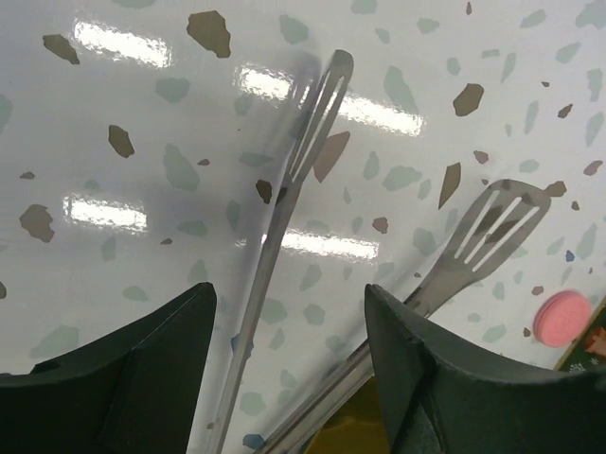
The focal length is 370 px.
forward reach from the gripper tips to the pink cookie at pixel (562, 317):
1.9 in
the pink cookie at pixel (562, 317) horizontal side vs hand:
right
